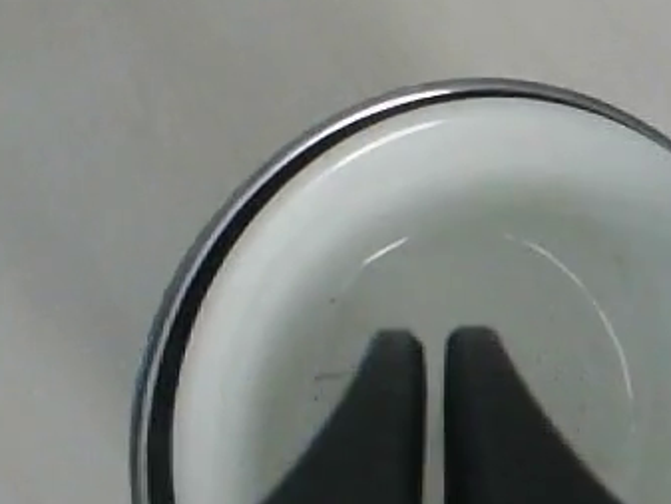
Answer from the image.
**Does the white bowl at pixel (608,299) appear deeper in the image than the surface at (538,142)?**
Yes.

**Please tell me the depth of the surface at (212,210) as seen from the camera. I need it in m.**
0.265 m.

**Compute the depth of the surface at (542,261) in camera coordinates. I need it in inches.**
9.2 in.

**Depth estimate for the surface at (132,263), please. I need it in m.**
0.260 m.

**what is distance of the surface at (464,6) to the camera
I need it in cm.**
28.4 cm.

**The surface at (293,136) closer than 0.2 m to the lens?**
No.

